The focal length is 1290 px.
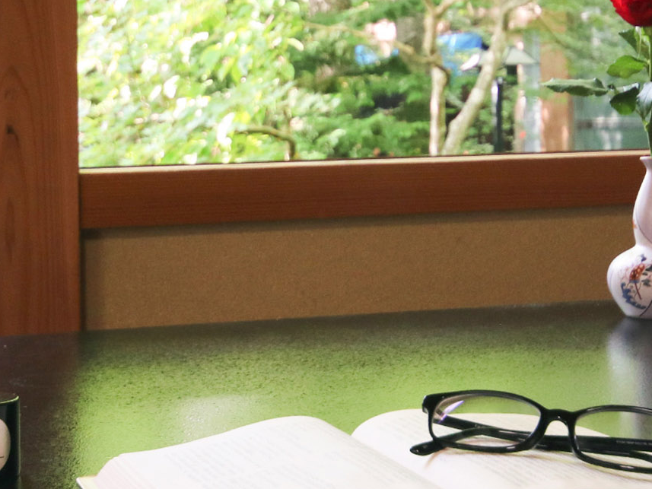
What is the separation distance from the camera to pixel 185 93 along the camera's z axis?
10.4 feet

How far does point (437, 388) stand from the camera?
4.01 ft

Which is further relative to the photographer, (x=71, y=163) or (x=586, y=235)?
(x=586, y=235)

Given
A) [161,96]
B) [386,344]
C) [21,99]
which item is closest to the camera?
[386,344]

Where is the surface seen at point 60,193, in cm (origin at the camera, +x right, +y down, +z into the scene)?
(-46, -9, 224)

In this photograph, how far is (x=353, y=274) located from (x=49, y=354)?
1.12 m

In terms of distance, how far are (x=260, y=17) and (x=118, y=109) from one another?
435 millimetres

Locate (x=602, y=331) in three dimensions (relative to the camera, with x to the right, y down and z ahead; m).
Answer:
(0.34, 0.11, 1.59)

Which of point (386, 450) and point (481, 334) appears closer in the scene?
point (386, 450)

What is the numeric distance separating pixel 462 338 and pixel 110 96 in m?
1.73

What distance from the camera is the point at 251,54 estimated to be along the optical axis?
3203 millimetres

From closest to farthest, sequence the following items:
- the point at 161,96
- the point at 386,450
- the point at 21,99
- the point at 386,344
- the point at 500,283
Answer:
the point at 386,450, the point at 386,344, the point at 21,99, the point at 500,283, the point at 161,96

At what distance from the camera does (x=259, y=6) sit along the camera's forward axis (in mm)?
3218

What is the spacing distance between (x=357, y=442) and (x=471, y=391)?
0.35ft

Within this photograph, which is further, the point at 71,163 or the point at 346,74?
the point at 346,74

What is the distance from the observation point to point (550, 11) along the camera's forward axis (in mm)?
3303

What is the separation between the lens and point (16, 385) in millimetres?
1242

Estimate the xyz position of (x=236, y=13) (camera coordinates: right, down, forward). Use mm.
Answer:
(-223, -574, 3220)

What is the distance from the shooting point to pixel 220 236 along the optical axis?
94.6 inches

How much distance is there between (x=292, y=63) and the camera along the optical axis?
3201 mm

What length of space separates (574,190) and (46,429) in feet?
5.71

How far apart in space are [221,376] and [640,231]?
0.69m

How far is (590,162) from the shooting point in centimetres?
262
